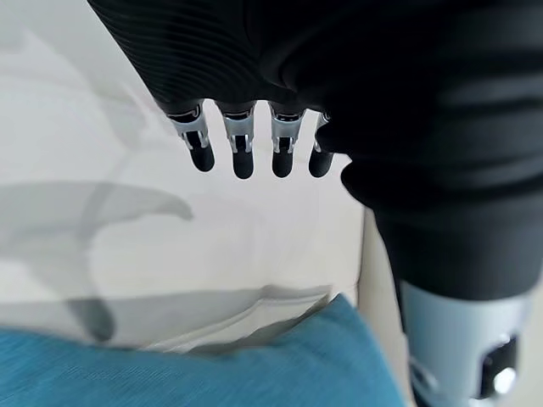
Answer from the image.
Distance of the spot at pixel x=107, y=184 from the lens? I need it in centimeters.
The camera is 19.2 centimeters from the spot at pixel x=107, y=184.
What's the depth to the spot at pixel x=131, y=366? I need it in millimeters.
Depth: 180 millimeters.
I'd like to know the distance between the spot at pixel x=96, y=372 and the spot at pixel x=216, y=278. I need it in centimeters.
About 11.5 centimeters, straight-line.
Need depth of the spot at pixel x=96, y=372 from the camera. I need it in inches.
I'd say 6.6 inches.
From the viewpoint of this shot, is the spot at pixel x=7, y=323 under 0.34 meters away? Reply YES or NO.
YES
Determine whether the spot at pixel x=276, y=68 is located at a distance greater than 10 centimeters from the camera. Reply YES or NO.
NO
